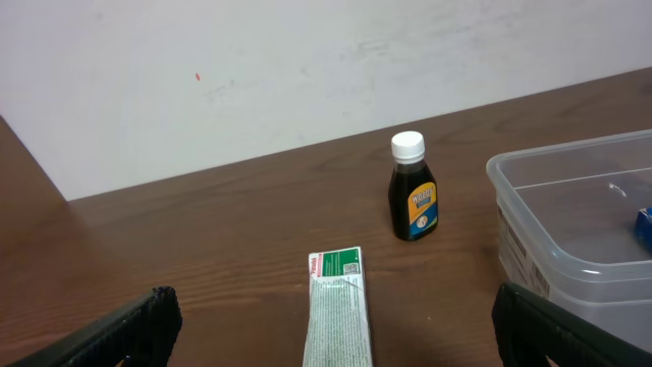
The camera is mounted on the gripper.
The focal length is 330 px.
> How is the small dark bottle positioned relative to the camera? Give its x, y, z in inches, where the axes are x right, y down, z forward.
(3.2, 0.0, 12.4)
